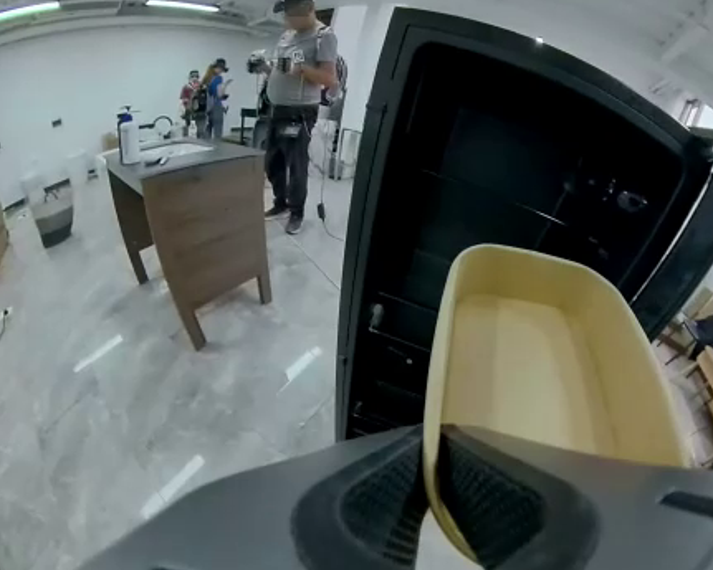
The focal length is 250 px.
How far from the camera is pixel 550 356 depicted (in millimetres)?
121

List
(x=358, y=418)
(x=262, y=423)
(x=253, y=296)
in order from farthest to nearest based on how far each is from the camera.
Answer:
(x=253, y=296) → (x=262, y=423) → (x=358, y=418)

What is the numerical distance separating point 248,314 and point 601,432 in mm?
1397

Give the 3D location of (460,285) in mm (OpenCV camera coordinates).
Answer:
(68, -1, 154)

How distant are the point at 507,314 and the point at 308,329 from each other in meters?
1.18

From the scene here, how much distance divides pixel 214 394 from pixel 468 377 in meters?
1.09

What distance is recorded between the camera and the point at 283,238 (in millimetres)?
1993

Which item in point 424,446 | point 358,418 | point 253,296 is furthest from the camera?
point 253,296

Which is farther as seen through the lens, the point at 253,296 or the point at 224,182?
the point at 253,296

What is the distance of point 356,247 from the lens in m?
0.33

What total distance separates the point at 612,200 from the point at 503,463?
350mm

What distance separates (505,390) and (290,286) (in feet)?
4.85

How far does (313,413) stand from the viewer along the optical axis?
2.953 feet

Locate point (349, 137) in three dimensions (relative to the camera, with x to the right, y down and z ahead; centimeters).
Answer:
(-17.8, -214.6, 348.3)

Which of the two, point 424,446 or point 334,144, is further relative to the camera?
point 334,144

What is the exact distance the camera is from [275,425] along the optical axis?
2.788 feet

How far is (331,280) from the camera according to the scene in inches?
63.77

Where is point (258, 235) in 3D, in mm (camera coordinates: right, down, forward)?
(-435, -219, 1125)

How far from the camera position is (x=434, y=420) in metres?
0.09

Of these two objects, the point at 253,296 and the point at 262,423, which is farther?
the point at 253,296

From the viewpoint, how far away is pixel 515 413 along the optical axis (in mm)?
111

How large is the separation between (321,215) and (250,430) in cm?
198.6

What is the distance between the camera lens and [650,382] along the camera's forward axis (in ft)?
0.23
